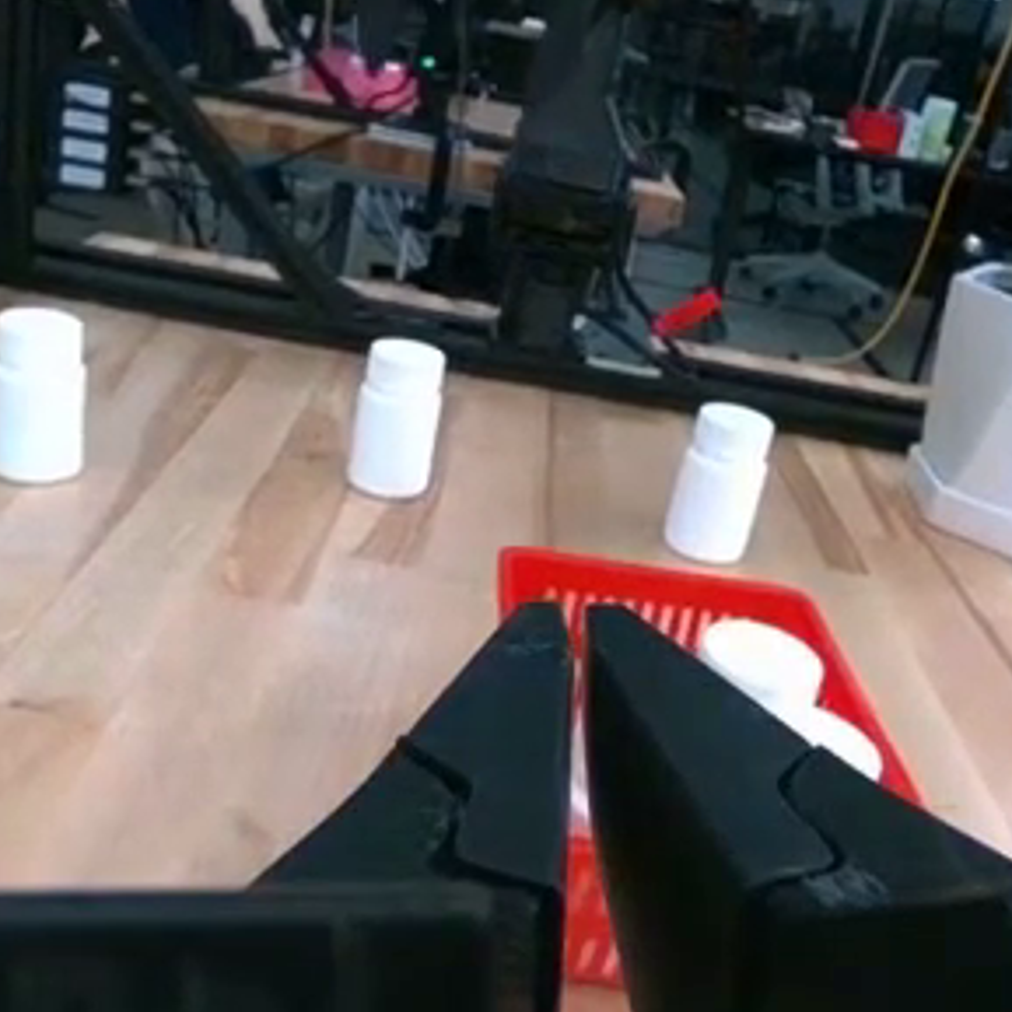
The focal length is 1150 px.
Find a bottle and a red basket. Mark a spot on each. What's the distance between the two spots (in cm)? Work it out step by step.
Bottle: at (33, 425), depth ~ 49.8 cm
Red basket: at (681, 600), depth ~ 39.6 cm
Offset in the image plane ~ 27.4 cm
Depth offset = 49.8 - 39.6 = 10.2 cm
Straight-line distance = sqrt(offset in the image plane**2 + depth offset**2) = sqrt(27.4**2 + 10.2**2) = 29.2 cm
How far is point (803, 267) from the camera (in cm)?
379.5
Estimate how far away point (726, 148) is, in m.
3.686
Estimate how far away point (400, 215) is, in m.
1.796
